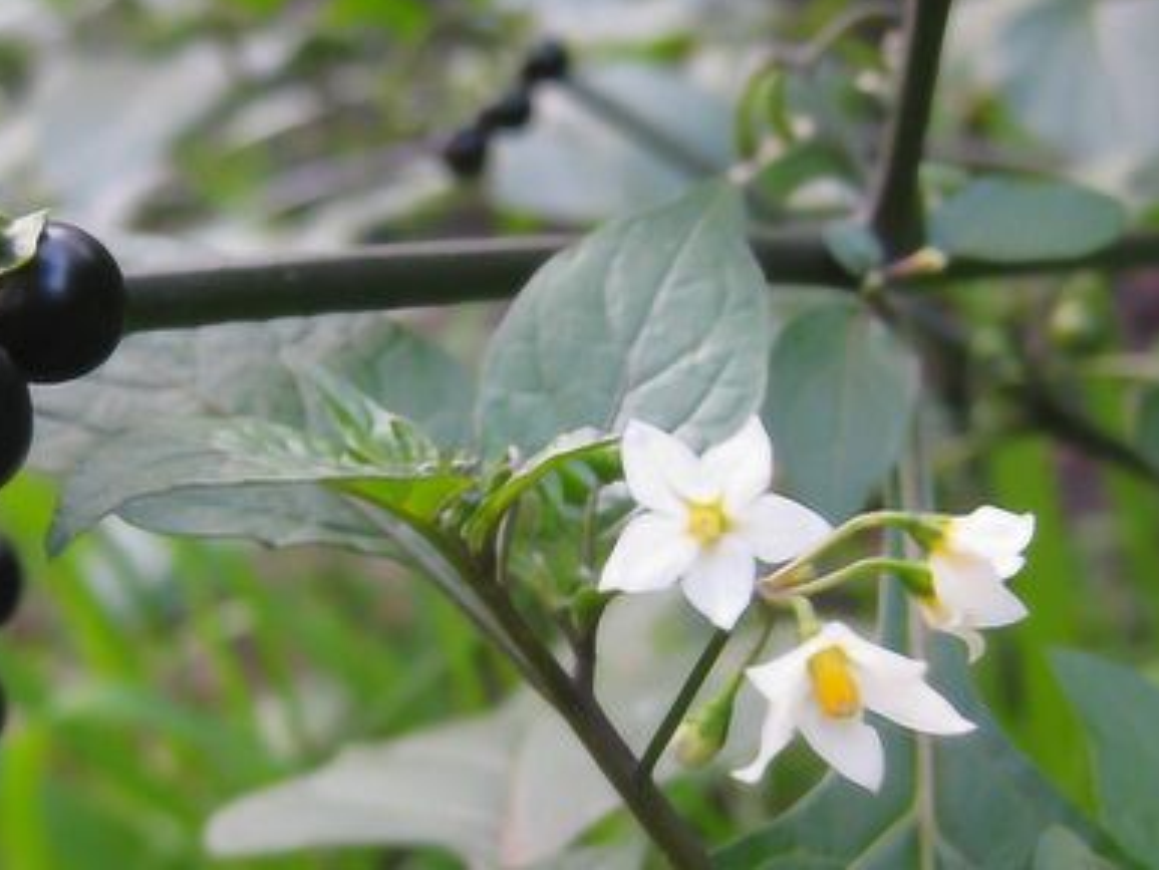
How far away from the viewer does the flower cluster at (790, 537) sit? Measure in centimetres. The depth is 12.2 centimetres.
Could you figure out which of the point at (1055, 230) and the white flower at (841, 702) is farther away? The more distant is the point at (1055, 230).
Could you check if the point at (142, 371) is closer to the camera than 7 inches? yes
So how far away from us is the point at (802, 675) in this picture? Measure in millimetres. Looks like 121 millimetres.
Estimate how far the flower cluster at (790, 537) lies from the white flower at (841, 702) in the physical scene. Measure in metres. Around 0.007 metres, point to point.
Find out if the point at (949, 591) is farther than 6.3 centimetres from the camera yes
